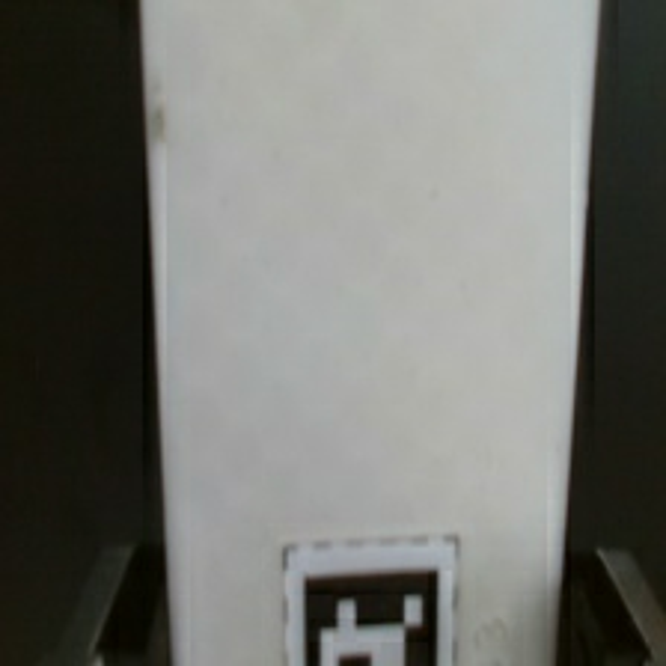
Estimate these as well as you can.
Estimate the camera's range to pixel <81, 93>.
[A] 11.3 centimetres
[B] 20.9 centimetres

B

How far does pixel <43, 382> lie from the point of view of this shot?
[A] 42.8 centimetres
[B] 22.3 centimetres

B

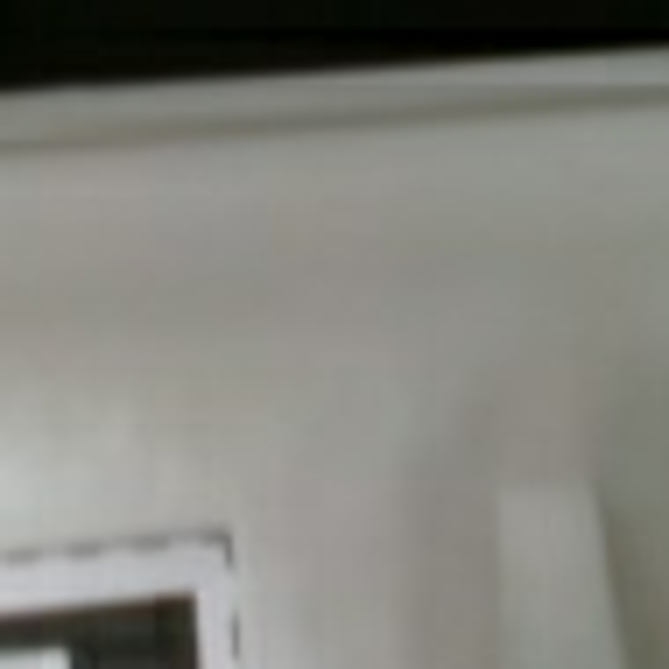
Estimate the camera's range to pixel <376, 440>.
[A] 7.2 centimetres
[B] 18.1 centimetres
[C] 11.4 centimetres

C

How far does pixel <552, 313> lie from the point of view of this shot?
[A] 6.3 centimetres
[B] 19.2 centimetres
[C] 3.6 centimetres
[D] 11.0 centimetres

D

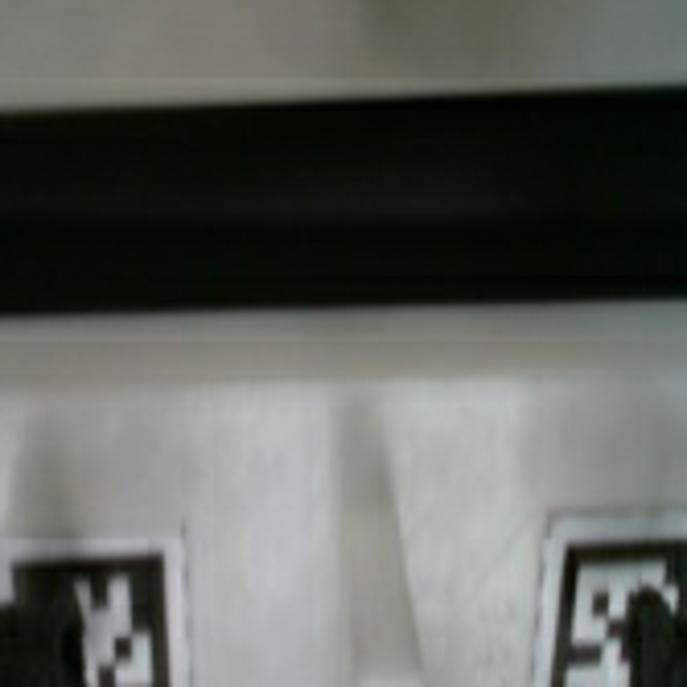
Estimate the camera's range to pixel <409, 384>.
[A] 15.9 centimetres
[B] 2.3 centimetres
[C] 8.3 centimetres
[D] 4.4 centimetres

C

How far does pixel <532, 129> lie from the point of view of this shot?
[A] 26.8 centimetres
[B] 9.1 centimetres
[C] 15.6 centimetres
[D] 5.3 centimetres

B

